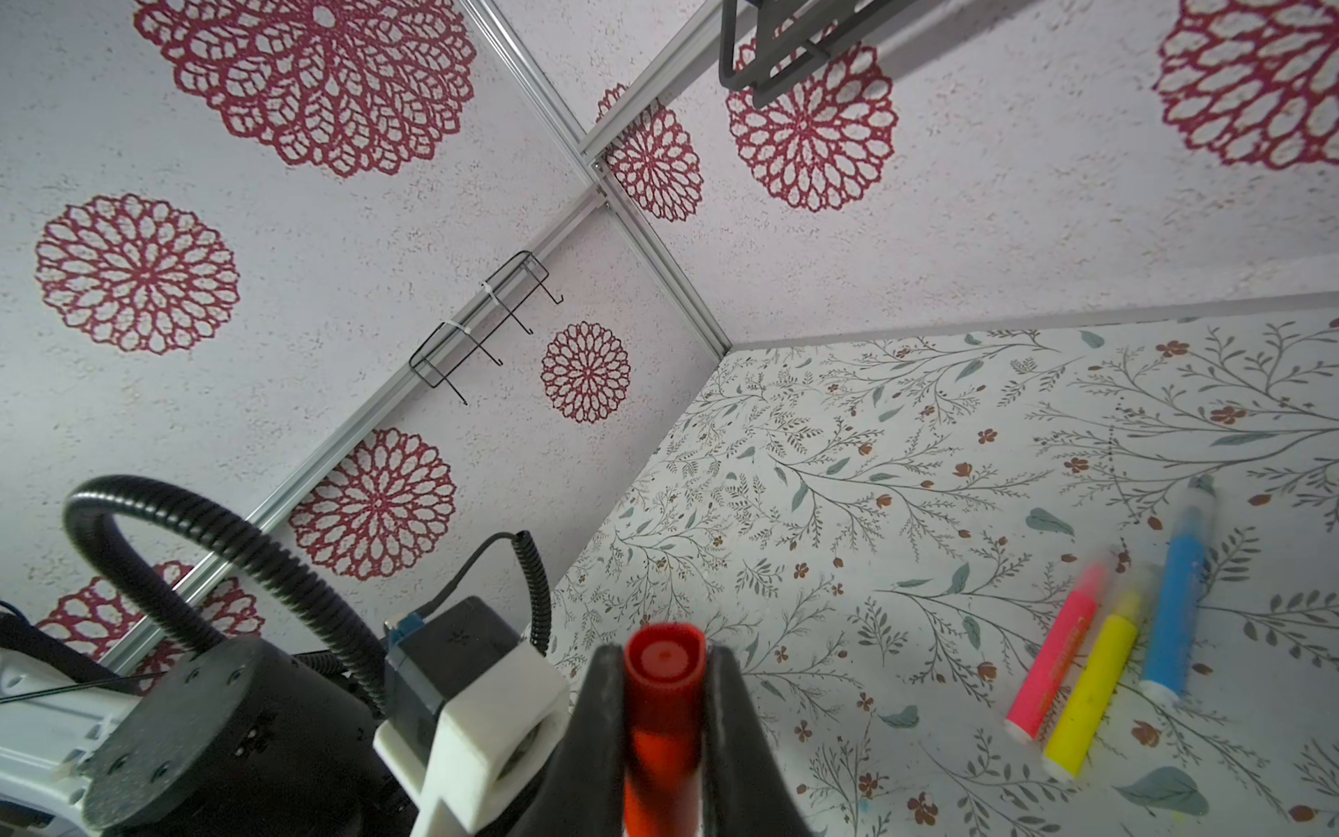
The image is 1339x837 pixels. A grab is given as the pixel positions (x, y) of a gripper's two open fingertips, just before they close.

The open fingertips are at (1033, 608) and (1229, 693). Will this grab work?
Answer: Yes

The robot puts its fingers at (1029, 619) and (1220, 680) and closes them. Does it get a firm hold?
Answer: Yes

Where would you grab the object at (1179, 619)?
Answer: [[1038, 609], [1221, 689]]

